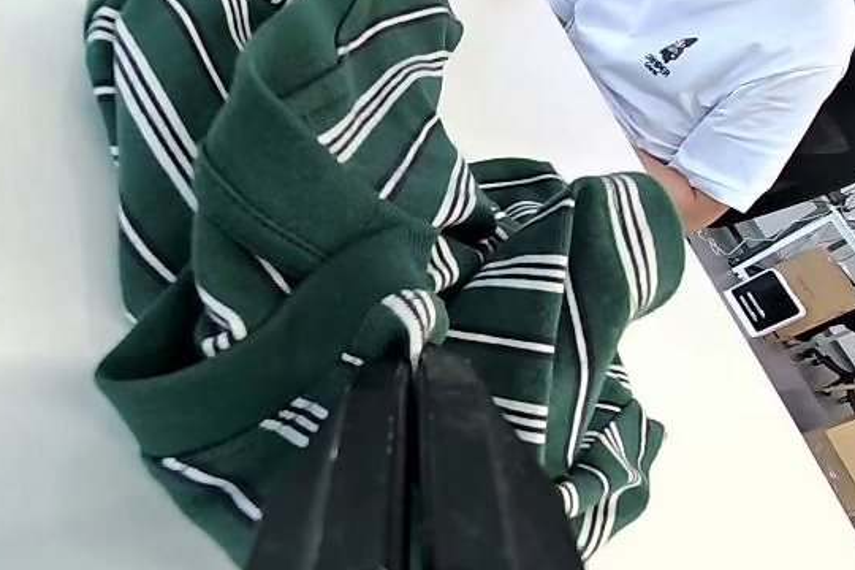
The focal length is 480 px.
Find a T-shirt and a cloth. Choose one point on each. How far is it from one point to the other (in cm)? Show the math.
T-shirt: pixel (714, 68), depth ≈ 69.3 cm
Cloth: pixel (311, 231), depth ≈ 10.5 cm
Difference across the image ≈ 54.3 cm
Depth difference = 69.3 − 10.5 = 58.8 cm
Distance = √(difference across the image² + depth difference²) = √(54.3² + 58.8²) = 80.0 cm
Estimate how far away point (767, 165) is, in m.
0.70
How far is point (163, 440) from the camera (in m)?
0.11
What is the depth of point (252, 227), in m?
0.10
